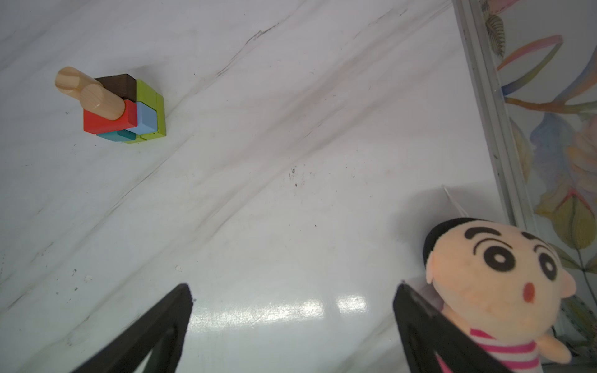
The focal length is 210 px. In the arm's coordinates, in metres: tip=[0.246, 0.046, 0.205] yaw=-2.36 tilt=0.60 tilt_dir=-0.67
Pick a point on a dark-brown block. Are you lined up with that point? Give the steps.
Dark-brown block: at (121, 84)
Where the gripper would land if lowered straight down: (301, 236)
Gap right in the image ≈ -0.225 m
Gap up in the image ≈ 0.182 m
Image right, in the arm's axes = (cos(yaw), sin(yaw)) = (cos(-2.36), sin(-2.36)) = (-0.710, -0.704)
Image up, in the arm's axes = (-sin(yaw), cos(yaw)) = (0.704, -0.710)
Move = gap right * image right + gap up * image up = -0.225 * (-0.710, -0.704) + 0.182 * (0.704, -0.710) = (0.288, 0.029) m
New position = tip + move = (0.246, 0.046) + (0.288, 0.029) = (0.534, 0.075) m
Length of the move = sqrt(0.288^2 + 0.029^2) = 0.289 m
Lined up (within 0.02 m)? 0.289 >= 0.02, so no
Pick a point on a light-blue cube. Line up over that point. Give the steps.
Light-blue cube: at (146, 127)
Where the gripper would land if lowered straight down: (301, 236)
Gap right in the image ≈ -0.209 m
Gap up in the image ≈ 0.139 m
Image right, in the arm's axes = (cos(yaw), sin(yaw)) = (cos(-2.36), sin(-2.36)) = (-0.710, -0.704)
Image up, in the arm's axes = (-sin(yaw), cos(yaw)) = (0.704, -0.710)
Move = gap right * image right + gap up * image up = -0.209 * (-0.710, -0.704) + 0.139 * (0.704, -0.710) = (0.246, 0.048) m
New position = tip + move = (0.246, 0.046) + (0.246, 0.048) = (0.492, 0.094) m
Length of the move = sqrt(0.246^2 + 0.048^2) = 0.251 m
Already lined up (within 0.02 m)? 0.251 >= 0.02, so no
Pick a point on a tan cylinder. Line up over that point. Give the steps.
Tan cylinder: at (100, 101)
Where the gripper would land if lowered straight down: (301, 236)
Gap right in the image ≈ -0.221 m
Gap up in the image ≈ 0.148 m
Image right, in the arm's axes = (cos(yaw), sin(yaw)) = (cos(-2.36), sin(-2.36)) = (-0.710, -0.704)
Image up, in the arm's axes = (-sin(yaw), cos(yaw)) = (0.704, -0.710)
Move = gap right * image right + gap up * image up = -0.221 * (-0.710, -0.704) + 0.148 * (0.704, -0.710) = (0.261, 0.051) m
New position = tip + move = (0.246, 0.046) + (0.261, 0.051) = (0.507, 0.097) m
Length of the move = sqrt(0.261^2 + 0.051^2) = 0.266 m
Already lined up (within 0.02 m)? 0.266 >= 0.02, so no
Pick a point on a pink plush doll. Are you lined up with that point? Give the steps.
Pink plush doll: at (500, 280)
Where the gripper would land if lowered straight down: (301, 236)
Gap right in the image ≈ 0.176 m
Gap up in the image ≈ -0.024 m
Image right, in the arm's axes = (cos(yaw), sin(yaw)) = (cos(-2.36), sin(-2.36)) = (-0.710, -0.704)
Image up, in the arm's axes = (-sin(yaw), cos(yaw)) = (0.704, -0.710)
Move = gap right * image right + gap up * image up = 0.176 * (-0.710, -0.704) + (-0.024) * (0.704, -0.710) = (-0.142, -0.107) m
New position = tip + move = (0.246, 0.046) + (-0.142, -0.107) = (0.104, -0.061) m
Length of the move = sqrt((-0.142)^2 + (-0.107)^2) = 0.178 m
Lined up (within 0.02 m)? 0.178 >= 0.02, so no
